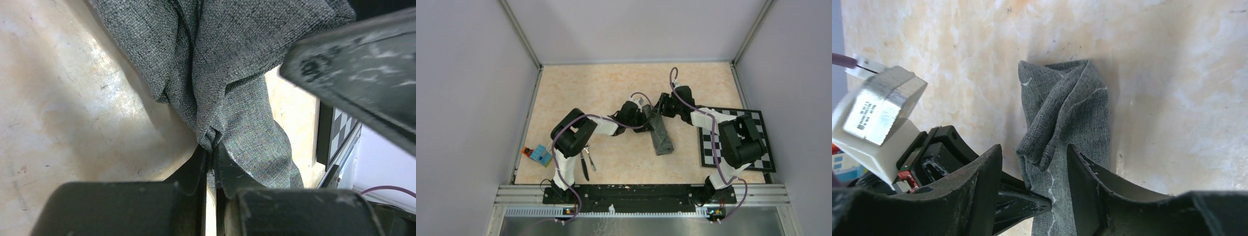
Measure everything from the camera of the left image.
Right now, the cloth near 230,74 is 74 mm from the gripper tips.
